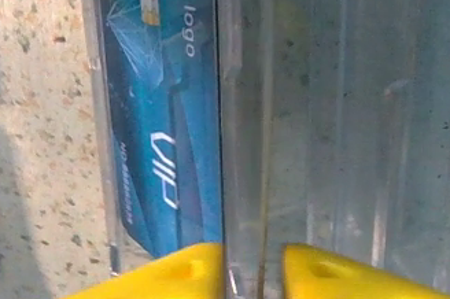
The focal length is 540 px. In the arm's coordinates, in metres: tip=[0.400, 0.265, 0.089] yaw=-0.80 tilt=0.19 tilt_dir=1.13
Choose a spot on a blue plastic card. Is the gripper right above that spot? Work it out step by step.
Blue plastic card: at (163, 106)
Where the gripper would land: (266, 118)
Gap right in the picture ≈ -0.025 m
Gap up in the picture ≈ 0.013 m
Picture right, in the arm's axes = (cos(yaw), sin(yaw)) = (cos(-0.80), sin(-0.80)) = (0.697, -0.717)
Picture up, in the arm's axes = (-sin(yaw), cos(yaw)) = (0.717, 0.697)
Move = gap right × picture right + gap up × picture up = -0.025 × (0.697, -0.717) + 0.013 × (0.717, 0.697) = (-0.008, 0.027) m
New position = tip + move = (0.400, 0.265) + (-0.008, 0.027) = (0.392, 0.292) m
Length of the move = √((-0.008)² + 0.027²) = 0.028 m
Lined up (within 0.02 m)? 0.028 ≥ 0.02, so no
